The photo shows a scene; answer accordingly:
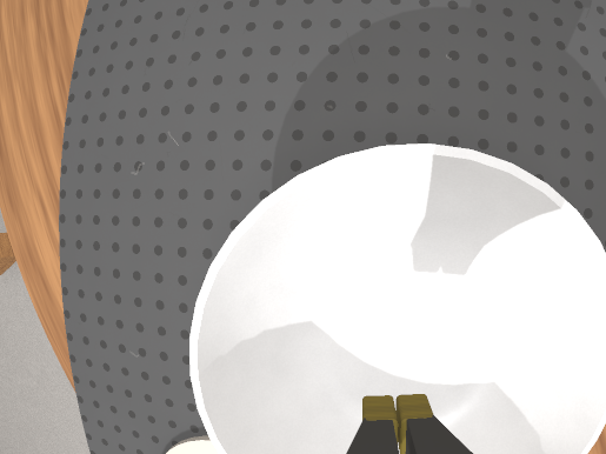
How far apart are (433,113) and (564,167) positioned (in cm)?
5.9

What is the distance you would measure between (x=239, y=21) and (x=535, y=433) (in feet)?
0.69

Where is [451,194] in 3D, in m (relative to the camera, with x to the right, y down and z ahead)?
(0.047, -0.011, 0.120)

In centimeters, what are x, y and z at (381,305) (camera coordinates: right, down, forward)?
(3.0, 3.0, 14.6)

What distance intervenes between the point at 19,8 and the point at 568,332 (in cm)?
34.3

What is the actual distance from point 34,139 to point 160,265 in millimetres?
110

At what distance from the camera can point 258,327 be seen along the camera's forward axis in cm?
13.9

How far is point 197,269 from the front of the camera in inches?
6.45

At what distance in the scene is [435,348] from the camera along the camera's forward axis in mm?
143

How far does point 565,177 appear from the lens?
0.13 metres

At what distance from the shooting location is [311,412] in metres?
0.15

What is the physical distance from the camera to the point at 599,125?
129 mm

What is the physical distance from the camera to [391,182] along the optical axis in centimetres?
11.9

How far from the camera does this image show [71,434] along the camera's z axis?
4.157 ft

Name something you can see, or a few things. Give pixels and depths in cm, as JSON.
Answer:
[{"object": "bowl", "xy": [405, 315], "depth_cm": 14.5}]
